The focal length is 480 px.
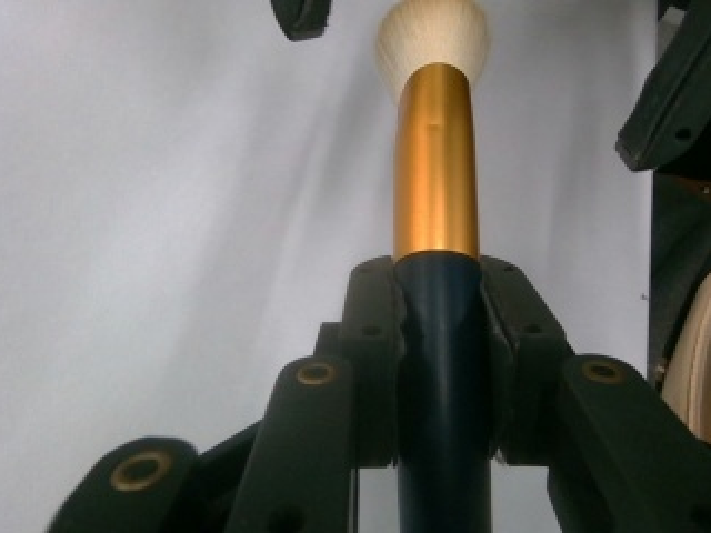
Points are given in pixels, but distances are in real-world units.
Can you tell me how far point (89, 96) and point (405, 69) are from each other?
12.8cm

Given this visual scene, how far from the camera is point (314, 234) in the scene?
170 millimetres

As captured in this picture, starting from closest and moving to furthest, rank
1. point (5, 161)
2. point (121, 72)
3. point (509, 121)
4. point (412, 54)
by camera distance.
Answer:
point (412, 54) < point (5, 161) < point (121, 72) < point (509, 121)

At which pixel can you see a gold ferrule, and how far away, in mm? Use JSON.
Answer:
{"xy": [434, 167], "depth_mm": 87}

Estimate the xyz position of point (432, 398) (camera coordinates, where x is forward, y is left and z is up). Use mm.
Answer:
(76, -12, -21)

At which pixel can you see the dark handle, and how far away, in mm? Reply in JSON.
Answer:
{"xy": [445, 367], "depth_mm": 77}

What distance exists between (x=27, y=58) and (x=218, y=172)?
3.04 inches

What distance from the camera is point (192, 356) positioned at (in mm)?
147

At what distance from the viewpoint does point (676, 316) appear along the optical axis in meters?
0.263

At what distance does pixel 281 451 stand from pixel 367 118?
161mm

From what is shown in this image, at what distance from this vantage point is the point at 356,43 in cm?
20.7

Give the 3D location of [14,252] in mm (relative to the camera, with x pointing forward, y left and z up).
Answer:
(149, 101, 4)

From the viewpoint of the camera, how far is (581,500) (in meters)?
0.060

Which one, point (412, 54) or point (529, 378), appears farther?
point (412, 54)

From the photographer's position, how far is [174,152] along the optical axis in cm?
17.2

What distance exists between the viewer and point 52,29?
0.593 feet

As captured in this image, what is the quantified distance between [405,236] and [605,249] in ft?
0.457

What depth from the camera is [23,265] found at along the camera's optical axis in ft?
0.487

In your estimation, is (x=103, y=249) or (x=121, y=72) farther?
(x=121, y=72)
